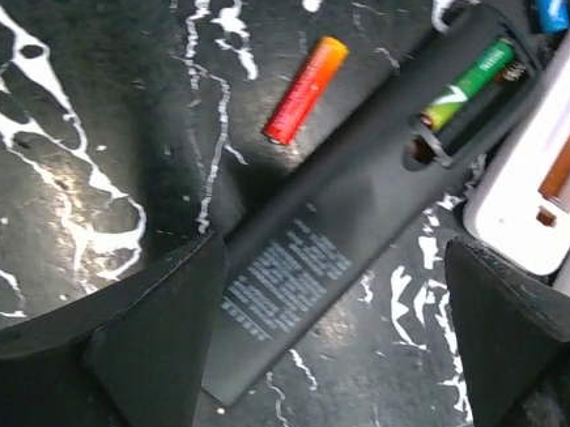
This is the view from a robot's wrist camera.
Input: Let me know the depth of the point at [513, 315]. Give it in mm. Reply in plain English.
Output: It's roughly 89 millimetres from the lens.
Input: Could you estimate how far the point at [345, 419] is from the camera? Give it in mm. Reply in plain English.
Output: 221 millimetres, roughly.
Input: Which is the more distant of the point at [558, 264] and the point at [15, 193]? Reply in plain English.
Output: It would be the point at [558, 264].
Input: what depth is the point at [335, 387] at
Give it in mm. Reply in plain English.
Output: Roughly 217 millimetres from the viewpoint.
